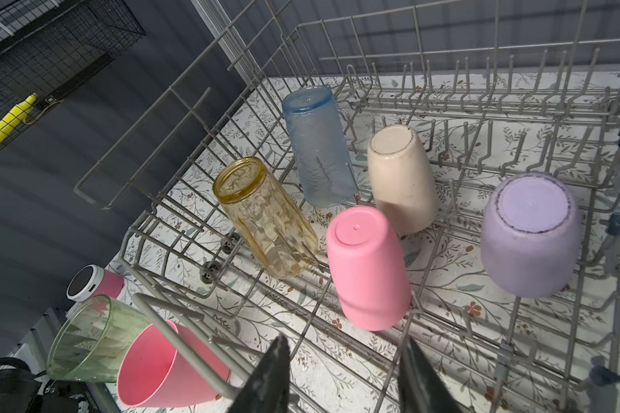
> camera frame: the location of the lavender cup seen at (x=531, y=223) relative to the beige cup seen at (x=402, y=177), as left/right, up/down, forward/back distances? Measure in meters.
0.072 metres right, then 0.034 metres down, then 0.094 metres back
> For moving the pink cup seen at (x=365, y=253) to the beige cup seen at (x=402, y=177), state the direction in the image: up or down.
Up
> Would you say the claw sits to the right of the pink cup seen at (x=365, y=253)? Answer yes or no.
No
> gripper goes 0.057 metres forward, fingertips short of the pink cup seen at (x=365, y=253)? Answer yes or no.
Yes
